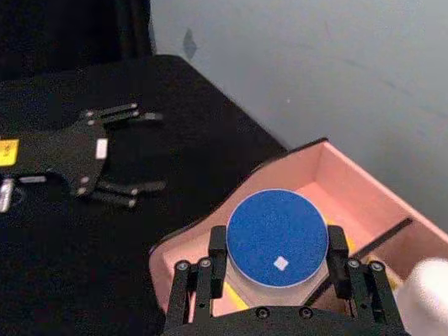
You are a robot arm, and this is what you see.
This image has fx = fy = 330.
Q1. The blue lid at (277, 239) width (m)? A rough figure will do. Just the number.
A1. 0.05

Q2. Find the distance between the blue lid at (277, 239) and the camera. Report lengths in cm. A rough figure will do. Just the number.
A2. 15

